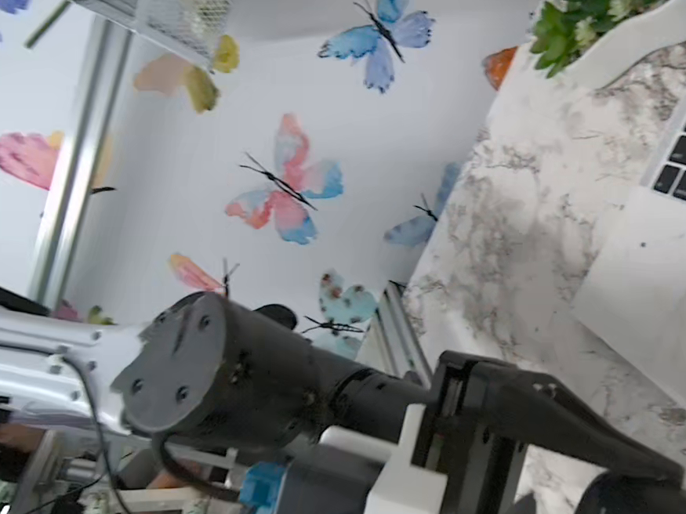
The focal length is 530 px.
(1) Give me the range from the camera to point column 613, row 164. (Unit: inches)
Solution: It's 14.6 inches away.
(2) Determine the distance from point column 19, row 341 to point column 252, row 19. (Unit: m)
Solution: Approximately 0.435 metres.
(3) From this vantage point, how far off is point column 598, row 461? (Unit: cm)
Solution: Somewhere near 17.5 centimetres.
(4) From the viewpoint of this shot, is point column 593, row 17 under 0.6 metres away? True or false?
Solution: true
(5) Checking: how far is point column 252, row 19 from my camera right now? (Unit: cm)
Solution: Close to 66.0 centimetres.
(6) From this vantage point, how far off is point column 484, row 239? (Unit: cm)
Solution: Looks like 52.8 centimetres.
